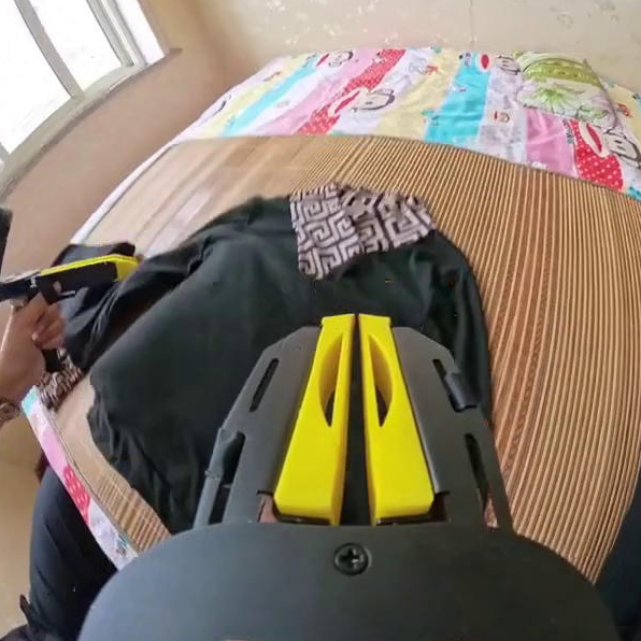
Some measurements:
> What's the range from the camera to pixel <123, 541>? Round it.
11 in
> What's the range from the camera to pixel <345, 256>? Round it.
15 in
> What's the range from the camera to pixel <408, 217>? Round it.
15 in
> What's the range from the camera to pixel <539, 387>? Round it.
10 in
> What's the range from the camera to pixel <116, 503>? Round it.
12 in
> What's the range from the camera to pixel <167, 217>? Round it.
24 in
